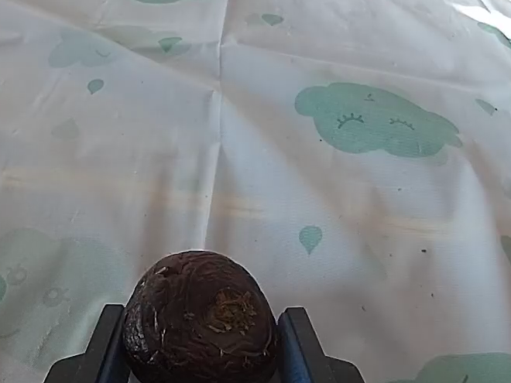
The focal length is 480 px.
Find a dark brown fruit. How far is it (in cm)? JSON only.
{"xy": [200, 330], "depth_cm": 10.1}
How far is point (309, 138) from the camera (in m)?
0.18
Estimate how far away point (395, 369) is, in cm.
11.9
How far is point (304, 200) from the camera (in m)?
0.16
